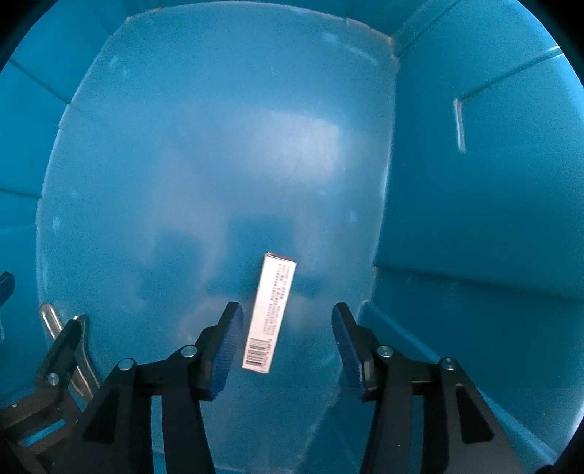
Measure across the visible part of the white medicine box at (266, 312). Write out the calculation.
True span ≈ 1.7 cm
Edges: (253, 309), (283, 317)
Apparent span = √((283 − 253)² + (317 − 309)²) = 31 px
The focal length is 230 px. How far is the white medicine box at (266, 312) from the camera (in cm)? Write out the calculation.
Distance from the camera = focal length × true span ÷ apparent span = 230 × 1.7 ÷ 31 = 12.6 cm
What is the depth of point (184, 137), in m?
0.136
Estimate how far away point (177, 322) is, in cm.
14.7
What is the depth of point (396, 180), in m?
0.146
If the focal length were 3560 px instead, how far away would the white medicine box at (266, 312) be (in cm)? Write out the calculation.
Distance from the camera = focal length × true span ÷ apparent span = 3560 × 1.7 ÷ 31 = 195.2 cm
